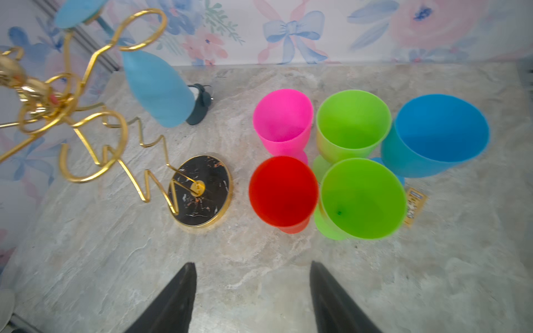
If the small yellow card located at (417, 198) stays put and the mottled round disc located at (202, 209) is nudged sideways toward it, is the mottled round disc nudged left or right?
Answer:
Right.
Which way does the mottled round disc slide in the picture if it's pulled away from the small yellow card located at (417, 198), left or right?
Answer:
Left.
